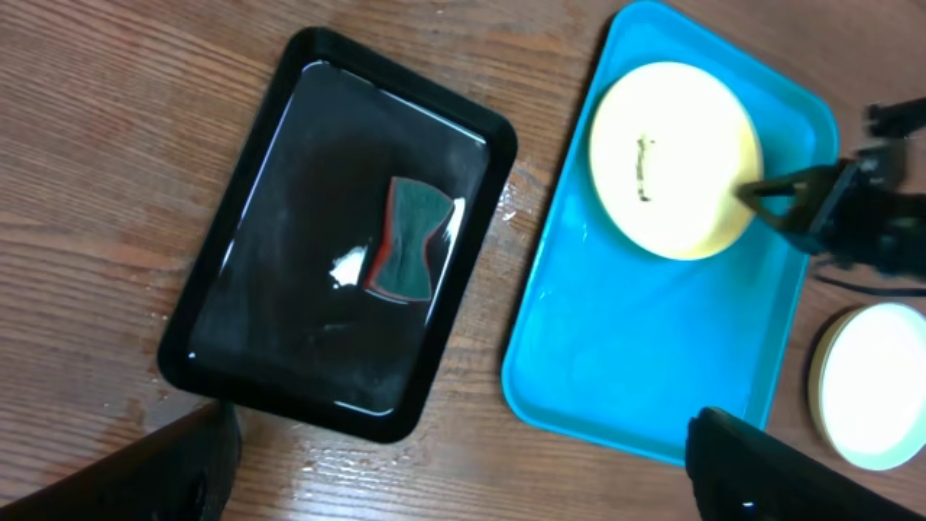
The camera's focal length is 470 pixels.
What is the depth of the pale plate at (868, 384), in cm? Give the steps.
True size ~ 18.6 cm
Edge pixels: (865, 306), (865, 468)
Apparent size = 468 - 306 = 162 px
Distance = focal length * true size / apparent size = 470 * 18.6 / 162 = 54.0 cm
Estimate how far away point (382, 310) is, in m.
0.38
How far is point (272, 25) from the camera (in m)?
0.36
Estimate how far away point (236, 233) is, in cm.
35.1
